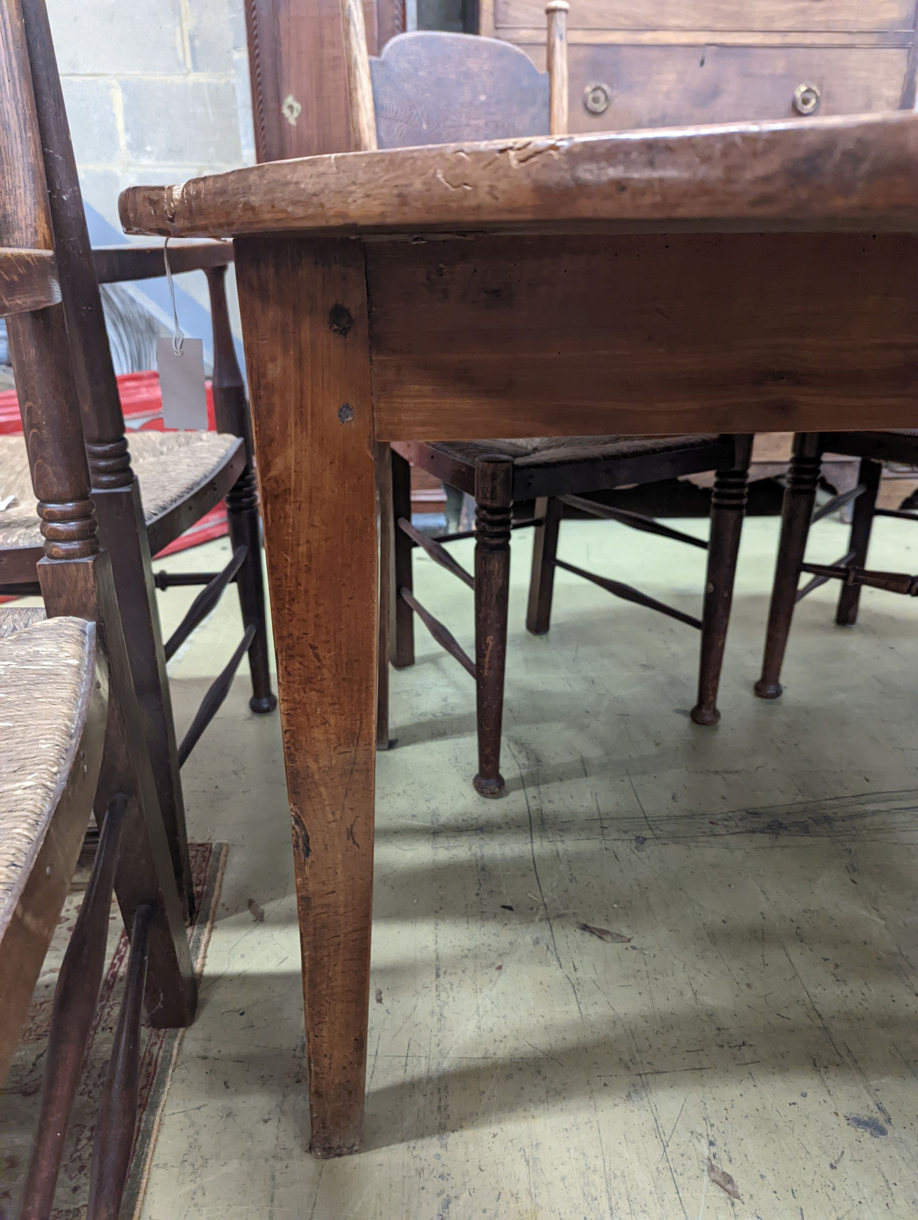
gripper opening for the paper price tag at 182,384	3 cm
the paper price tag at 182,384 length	8 cm
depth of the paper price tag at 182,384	81 cm
